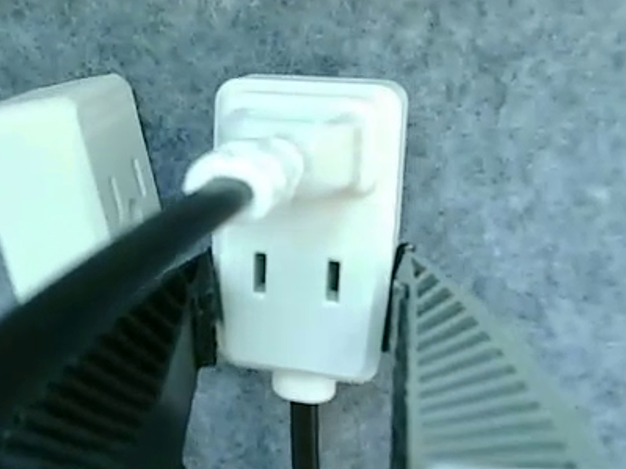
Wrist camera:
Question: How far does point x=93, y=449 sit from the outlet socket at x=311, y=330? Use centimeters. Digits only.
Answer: 4.6

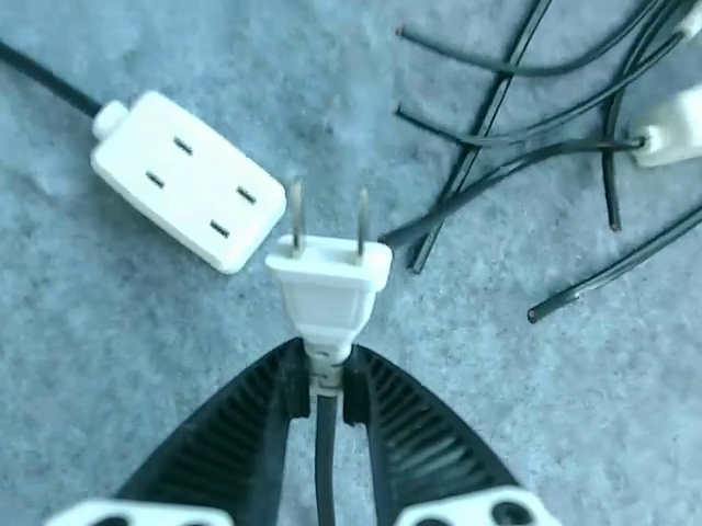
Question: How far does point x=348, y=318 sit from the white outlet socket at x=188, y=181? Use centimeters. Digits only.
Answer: 6.2

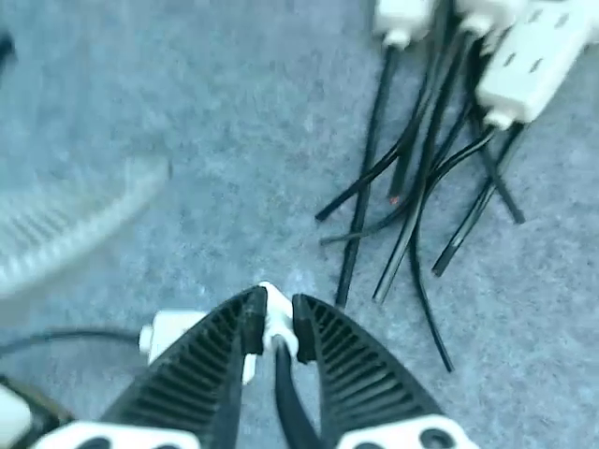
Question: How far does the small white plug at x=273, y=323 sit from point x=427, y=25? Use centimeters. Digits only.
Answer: 16.2

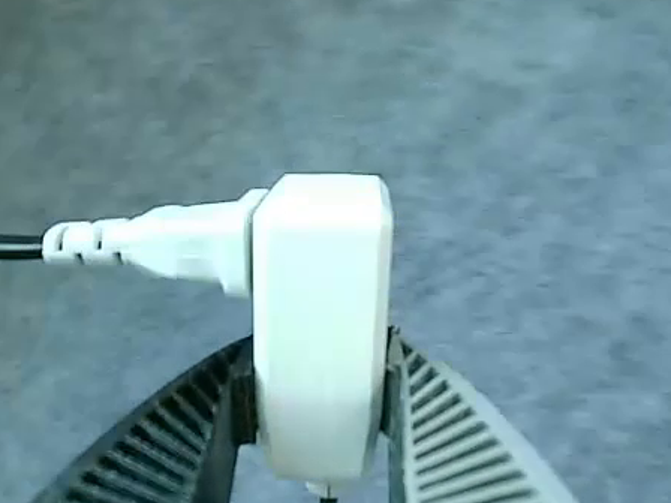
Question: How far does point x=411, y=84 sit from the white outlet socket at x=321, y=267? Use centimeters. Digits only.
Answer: 12.0

